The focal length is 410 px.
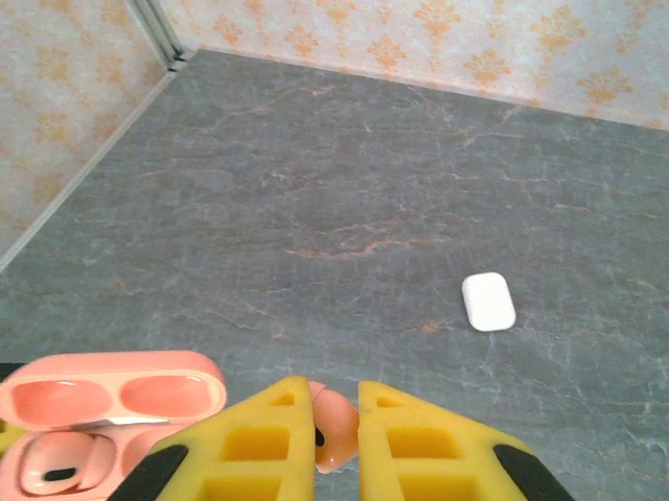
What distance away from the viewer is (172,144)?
614 mm

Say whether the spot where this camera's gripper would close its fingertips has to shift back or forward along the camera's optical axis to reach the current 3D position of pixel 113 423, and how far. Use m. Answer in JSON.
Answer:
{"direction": "forward", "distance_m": 0.027}

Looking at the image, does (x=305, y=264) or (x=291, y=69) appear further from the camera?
(x=291, y=69)

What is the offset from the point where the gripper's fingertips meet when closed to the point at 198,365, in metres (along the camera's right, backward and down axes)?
(-0.041, -0.024, -0.001)

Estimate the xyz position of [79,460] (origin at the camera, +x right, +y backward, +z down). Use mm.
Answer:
(-71, -110, 58)

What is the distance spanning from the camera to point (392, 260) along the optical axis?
461 mm

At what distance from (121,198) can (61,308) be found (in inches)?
6.55

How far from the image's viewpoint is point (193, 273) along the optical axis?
491mm

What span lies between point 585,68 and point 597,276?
0.26 m

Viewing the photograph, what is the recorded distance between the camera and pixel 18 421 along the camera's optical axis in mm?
113

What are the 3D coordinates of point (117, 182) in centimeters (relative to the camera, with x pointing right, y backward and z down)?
(-32.3, -59.2, -9.5)

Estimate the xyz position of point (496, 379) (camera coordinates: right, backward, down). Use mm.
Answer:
(148, -382, 124)

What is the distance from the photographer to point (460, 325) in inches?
16.23

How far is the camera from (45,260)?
53.9 cm

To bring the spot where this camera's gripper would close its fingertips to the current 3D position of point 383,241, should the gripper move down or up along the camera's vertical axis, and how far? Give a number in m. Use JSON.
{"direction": "up", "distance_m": 0.042}

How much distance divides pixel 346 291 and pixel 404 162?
0.19 m

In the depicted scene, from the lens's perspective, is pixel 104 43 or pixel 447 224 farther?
pixel 104 43

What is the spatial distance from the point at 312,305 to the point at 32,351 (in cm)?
33.5

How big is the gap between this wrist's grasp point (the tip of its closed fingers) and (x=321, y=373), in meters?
0.33

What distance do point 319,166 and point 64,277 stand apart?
1.180ft

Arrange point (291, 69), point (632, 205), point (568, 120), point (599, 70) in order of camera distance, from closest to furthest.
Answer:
point (632, 205) < point (599, 70) < point (568, 120) < point (291, 69)

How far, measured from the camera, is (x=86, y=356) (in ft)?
0.38

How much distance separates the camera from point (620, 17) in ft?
1.42

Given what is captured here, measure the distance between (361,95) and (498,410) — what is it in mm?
456

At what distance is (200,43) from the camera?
0.74 metres

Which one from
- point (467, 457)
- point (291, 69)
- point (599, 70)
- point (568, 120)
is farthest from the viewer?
point (291, 69)

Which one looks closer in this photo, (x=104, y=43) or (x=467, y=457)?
(x=467, y=457)
